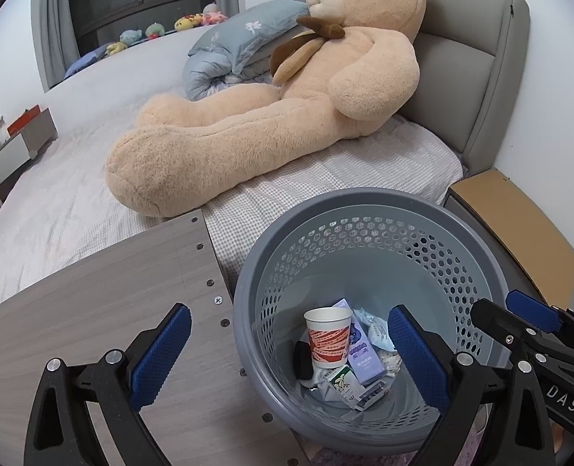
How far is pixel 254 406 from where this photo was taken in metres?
0.153

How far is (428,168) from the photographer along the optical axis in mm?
543

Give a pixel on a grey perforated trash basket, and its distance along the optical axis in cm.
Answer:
[250, 302], 19.1 cm

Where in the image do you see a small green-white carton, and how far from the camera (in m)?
(344, 382), 0.307 m

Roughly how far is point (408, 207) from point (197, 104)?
0.608 meters

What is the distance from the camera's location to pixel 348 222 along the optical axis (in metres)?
0.291

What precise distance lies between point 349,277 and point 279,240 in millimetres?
173

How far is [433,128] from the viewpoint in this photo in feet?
2.181

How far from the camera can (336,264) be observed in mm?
340

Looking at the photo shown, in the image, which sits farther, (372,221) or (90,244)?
(90,244)

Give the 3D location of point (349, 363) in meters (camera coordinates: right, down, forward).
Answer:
(0.097, 0.202, 0.334)

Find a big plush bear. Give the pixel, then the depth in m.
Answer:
(274, 105), 0.511 m

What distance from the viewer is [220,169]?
424 millimetres

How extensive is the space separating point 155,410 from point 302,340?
0.876ft

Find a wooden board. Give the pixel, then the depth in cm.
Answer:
(89, 310), 20.5 cm

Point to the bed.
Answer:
(49, 217)

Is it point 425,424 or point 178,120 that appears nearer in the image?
point 425,424

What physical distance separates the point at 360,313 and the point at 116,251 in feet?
1.279

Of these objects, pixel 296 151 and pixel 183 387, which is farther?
pixel 296 151

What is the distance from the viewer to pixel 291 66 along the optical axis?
1.858 feet

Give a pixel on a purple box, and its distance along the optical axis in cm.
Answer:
(364,360), 32.1 cm

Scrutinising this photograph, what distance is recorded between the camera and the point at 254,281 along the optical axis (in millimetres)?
207

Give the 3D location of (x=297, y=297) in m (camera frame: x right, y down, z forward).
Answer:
(0.014, 0.088, 0.328)
